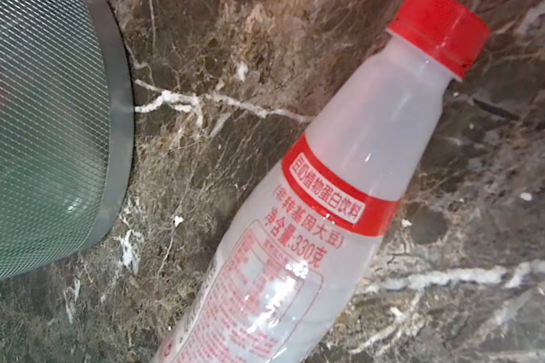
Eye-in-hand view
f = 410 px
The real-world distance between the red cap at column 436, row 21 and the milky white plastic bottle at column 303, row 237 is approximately 0.078 metres.
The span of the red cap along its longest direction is 0.029 metres.
